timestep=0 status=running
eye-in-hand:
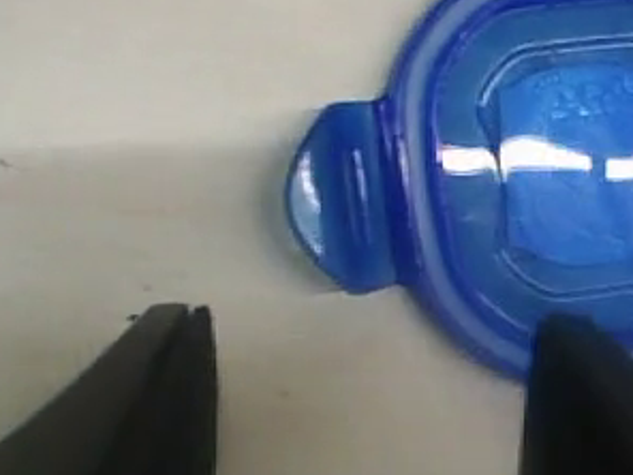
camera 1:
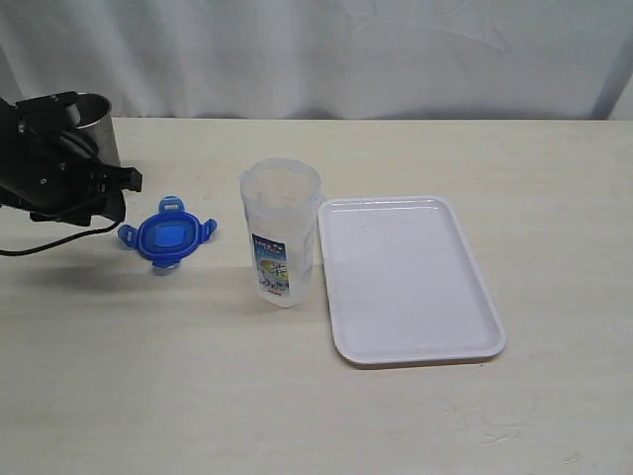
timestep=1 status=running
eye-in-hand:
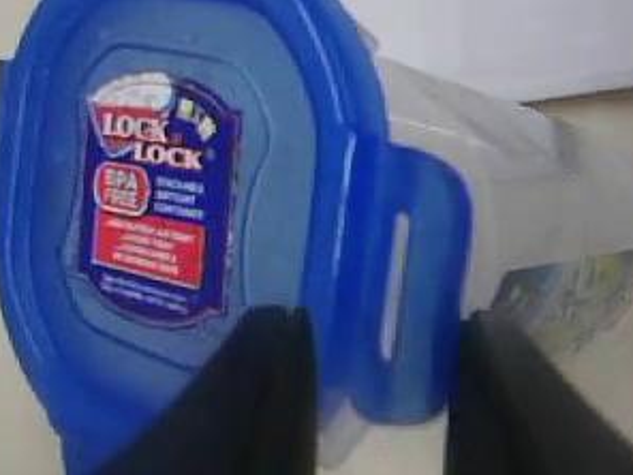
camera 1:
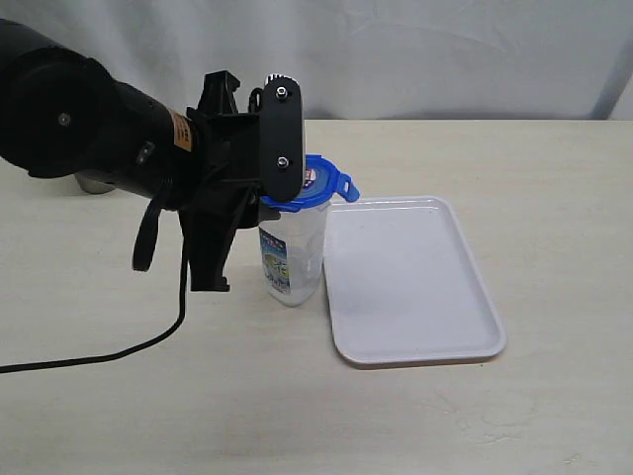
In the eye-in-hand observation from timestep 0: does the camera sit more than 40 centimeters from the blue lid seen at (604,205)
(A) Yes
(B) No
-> (B) No
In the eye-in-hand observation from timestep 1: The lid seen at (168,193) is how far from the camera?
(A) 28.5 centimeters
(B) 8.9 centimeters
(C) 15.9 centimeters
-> (C) 15.9 centimeters
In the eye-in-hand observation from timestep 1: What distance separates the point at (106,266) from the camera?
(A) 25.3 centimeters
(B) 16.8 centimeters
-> (B) 16.8 centimeters
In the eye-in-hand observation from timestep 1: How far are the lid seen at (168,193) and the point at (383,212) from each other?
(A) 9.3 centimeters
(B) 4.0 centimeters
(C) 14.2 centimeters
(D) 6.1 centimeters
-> (B) 4.0 centimeters
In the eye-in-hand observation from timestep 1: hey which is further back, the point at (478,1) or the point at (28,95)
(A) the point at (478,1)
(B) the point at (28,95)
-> (A) the point at (478,1)
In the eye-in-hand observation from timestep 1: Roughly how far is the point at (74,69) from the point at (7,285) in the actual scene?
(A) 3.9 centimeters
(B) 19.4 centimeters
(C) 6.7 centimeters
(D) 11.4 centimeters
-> (A) 3.9 centimeters
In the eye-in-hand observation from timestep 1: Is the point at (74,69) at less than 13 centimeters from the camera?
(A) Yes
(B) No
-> (B) No
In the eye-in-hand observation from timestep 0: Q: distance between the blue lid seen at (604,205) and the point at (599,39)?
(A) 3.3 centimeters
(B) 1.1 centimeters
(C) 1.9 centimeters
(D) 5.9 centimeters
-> (A) 3.3 centimeters
